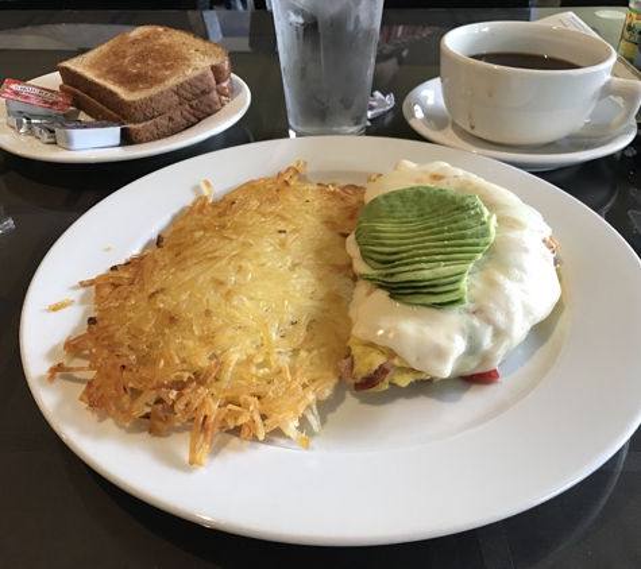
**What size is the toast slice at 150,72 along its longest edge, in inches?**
About 4.9 in.

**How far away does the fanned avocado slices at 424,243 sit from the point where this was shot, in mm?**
It's roughly 400 mm from the lens.

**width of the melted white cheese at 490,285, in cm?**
Somewhere near 9.5 cm.

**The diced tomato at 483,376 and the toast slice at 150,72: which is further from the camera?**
I'd go with the toast slice.

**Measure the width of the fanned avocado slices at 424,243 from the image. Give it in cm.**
Looks like 6.3 cm.

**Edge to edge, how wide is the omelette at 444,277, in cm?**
About 10.9 cm.

